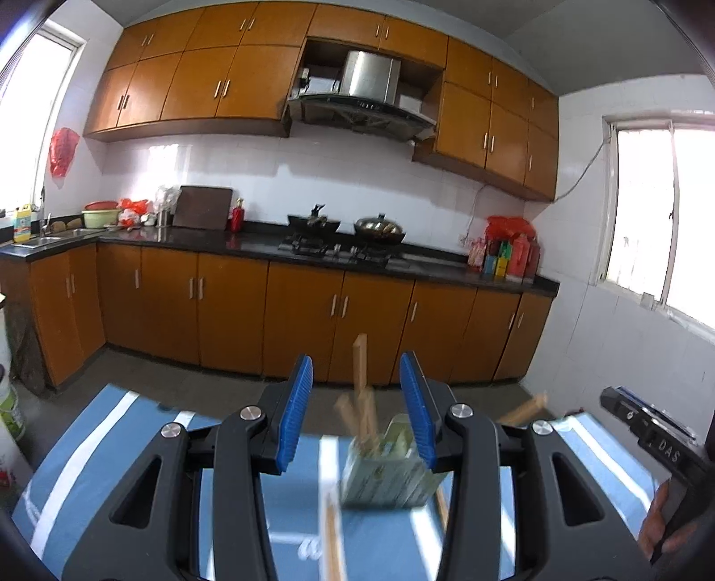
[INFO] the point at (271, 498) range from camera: 29 cm
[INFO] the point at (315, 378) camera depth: 152 cm
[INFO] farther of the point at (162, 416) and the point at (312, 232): the point at (312, 232)
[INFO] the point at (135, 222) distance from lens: 142 cm
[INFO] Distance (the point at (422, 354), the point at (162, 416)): 144 cm
